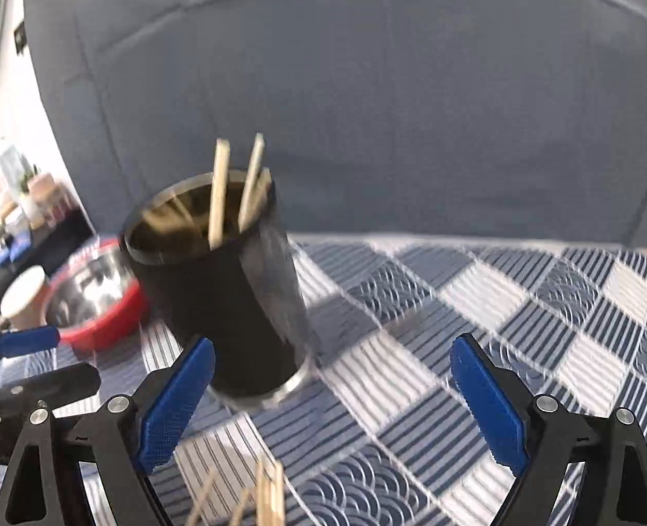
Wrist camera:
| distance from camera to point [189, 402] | 9 centimeters |
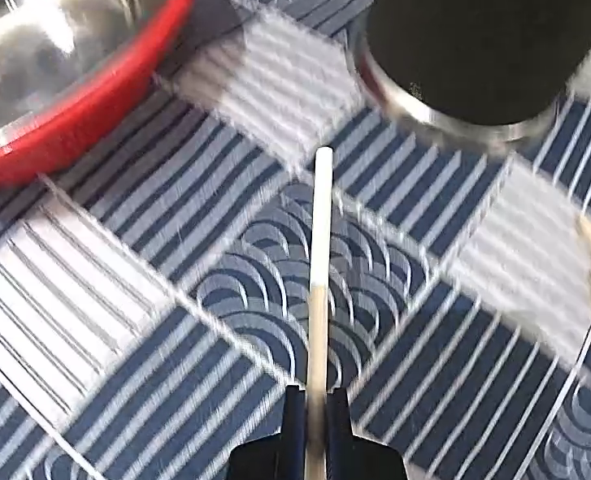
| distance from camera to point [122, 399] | 17 centimeters |
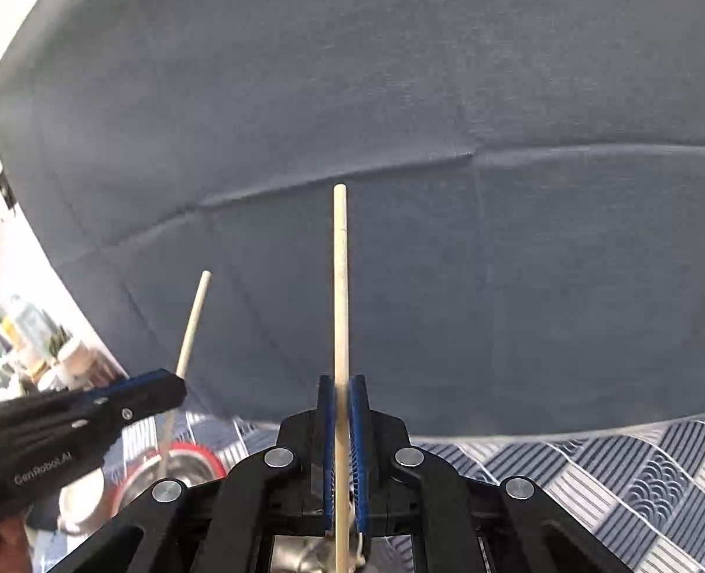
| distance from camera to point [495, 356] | 29 centimeters |
